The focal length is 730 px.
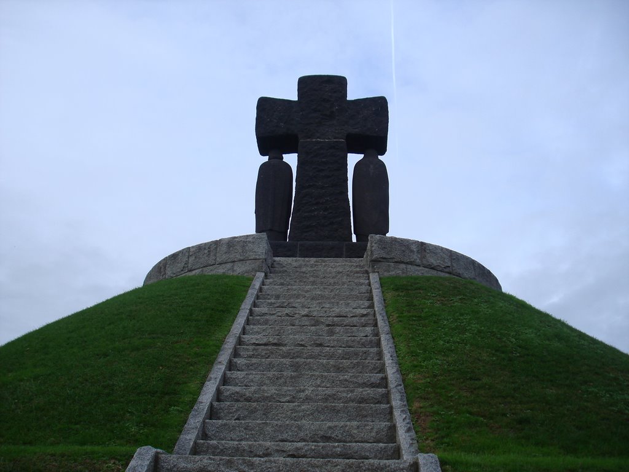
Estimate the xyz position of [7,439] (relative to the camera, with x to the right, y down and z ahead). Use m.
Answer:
(-3.00, 1.98, 7.12)

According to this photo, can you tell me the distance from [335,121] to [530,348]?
26.6ft

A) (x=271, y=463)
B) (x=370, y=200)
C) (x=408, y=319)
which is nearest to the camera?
(x=271, y=463)

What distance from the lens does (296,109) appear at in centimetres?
1650

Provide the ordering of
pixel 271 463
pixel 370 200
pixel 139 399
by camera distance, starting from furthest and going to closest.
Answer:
1. pixel 370 200
2. pixel 139 399
3. pixel 271 463

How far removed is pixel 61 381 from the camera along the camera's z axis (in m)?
8.53

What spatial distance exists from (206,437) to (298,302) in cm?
412

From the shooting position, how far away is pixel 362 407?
786cm

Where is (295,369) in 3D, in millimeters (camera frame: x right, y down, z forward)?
(-229, 1627, 8922)

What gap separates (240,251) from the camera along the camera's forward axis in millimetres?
13672

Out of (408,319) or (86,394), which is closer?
(86,394)

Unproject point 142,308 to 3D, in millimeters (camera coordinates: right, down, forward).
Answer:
(-2697, 1130, 11414)

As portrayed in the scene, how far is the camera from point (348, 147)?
1670cm

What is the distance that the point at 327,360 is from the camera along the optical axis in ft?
29.5

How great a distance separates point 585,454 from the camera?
271 inches

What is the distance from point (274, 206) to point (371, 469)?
9881mm

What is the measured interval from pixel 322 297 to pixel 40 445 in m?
5.51

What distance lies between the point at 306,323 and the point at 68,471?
4.82 metres

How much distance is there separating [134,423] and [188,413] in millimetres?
561

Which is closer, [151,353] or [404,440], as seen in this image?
[404,440]

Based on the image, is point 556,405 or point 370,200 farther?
point 370,200

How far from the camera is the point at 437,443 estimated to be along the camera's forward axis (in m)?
7.00

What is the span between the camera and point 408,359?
29.8 feet
